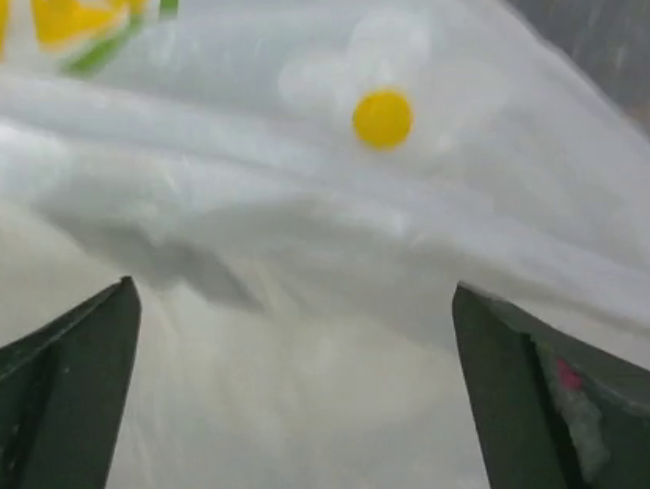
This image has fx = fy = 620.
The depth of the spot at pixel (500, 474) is 12 centimetres.
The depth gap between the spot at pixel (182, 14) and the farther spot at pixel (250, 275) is 4 centimetres.
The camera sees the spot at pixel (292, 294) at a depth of 27 centimetres.
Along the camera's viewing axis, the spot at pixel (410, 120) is 25 centimetres out.
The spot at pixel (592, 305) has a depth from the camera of 28 centimetres.
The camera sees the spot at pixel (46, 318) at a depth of 26 centimetres.
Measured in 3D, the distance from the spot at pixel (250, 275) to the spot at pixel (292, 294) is 2 centimetres.
